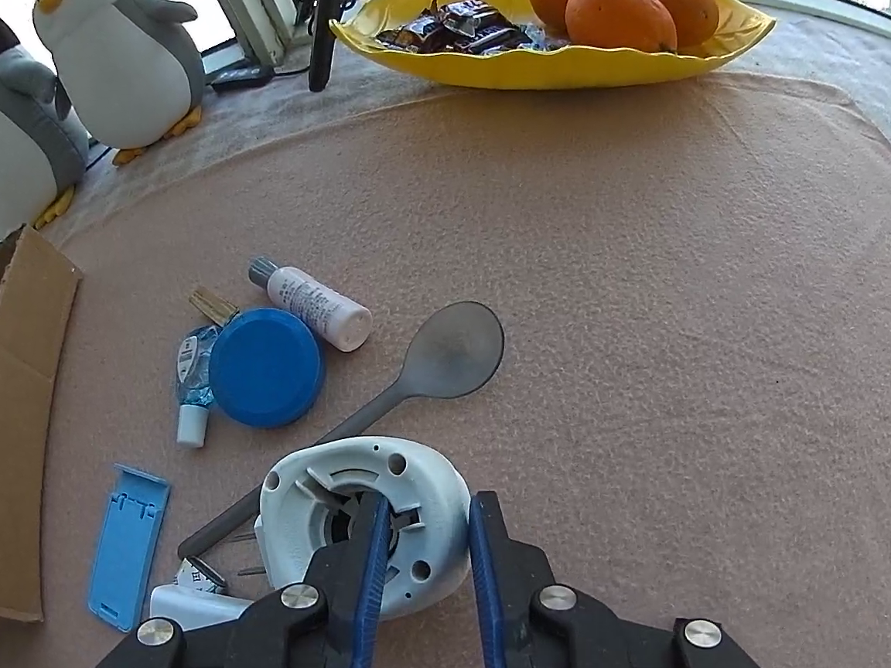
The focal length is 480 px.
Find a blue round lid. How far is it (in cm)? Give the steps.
Pixel: (264, 359)
Opposite edges: (266, 308), (266, 427)
Apparent span = 427 - 308 = 119 px
Actual span ≈ 4.8 cm
Distance from the camera = focal length × actual span / apparent span = 480 × 4.8 / 119 = 19.4 cm
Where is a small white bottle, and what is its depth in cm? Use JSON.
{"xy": [341, 322], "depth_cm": 18.4}
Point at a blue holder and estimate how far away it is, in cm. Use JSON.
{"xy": [139, 499], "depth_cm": 19.0}
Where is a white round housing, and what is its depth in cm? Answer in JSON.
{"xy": [427, 492], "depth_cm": 11.2}
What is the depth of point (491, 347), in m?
0.179
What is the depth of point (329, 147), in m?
0.270
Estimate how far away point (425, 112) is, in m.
0.265
